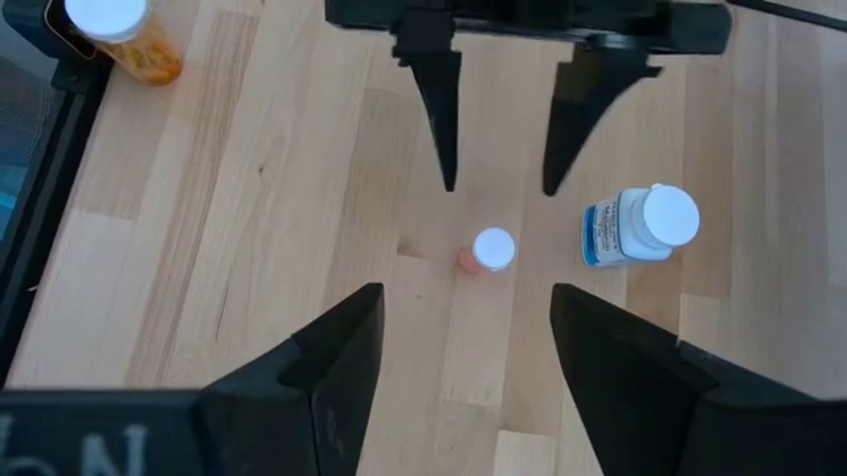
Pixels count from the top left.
### If the pink bottle @ <486, 251> started tipping sideways toward the larger white bottle @ <641, 225>, which side of the pink bottle @ <486, 251>, left or right as the camera sees it, would need a brace?
Right

### For a person standing where the camera is and facing the same way, which hand, right or left, is farther from the larger white bottle @ <641, 225>?
Left

